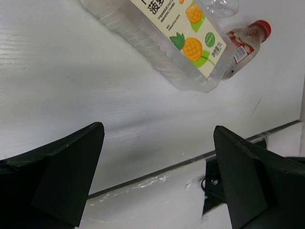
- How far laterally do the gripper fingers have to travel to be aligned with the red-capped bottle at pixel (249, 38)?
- 14.6 centimeters to the right.
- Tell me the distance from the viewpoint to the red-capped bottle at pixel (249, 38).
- ~34.1 centimeters.
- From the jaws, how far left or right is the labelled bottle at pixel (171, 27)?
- 1.1 centimeters to the right.
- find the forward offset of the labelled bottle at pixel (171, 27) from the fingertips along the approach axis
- ~10.8 centimeters.
